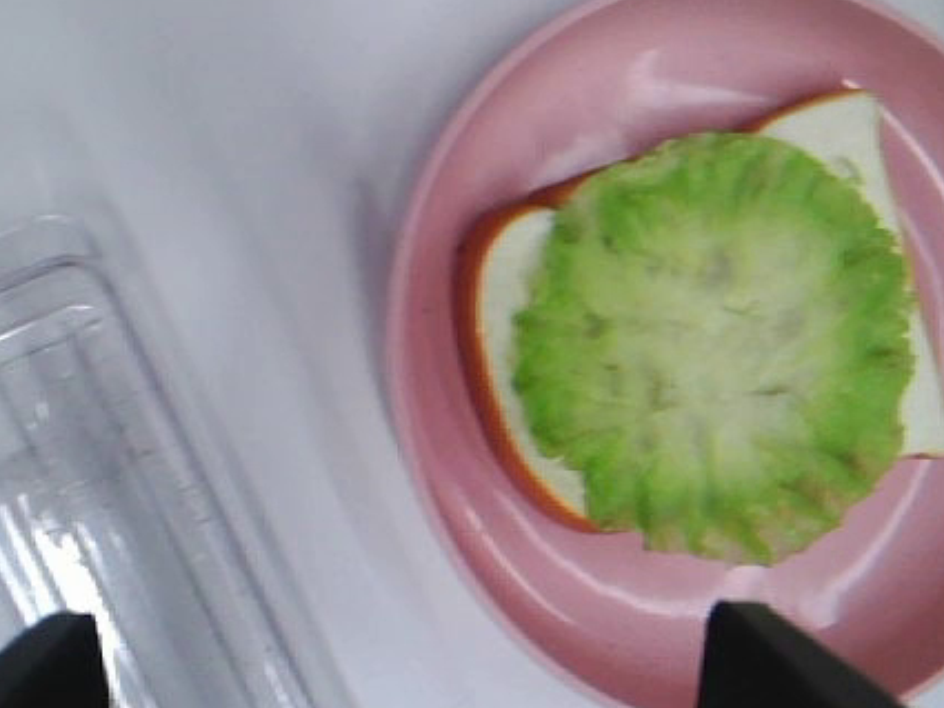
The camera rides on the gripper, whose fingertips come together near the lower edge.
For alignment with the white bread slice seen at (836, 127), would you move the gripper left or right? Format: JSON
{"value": "right"}
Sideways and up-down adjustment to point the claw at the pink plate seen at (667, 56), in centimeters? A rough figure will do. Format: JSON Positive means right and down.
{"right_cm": 8, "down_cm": -5}
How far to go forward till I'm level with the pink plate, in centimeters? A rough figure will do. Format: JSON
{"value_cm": 22}
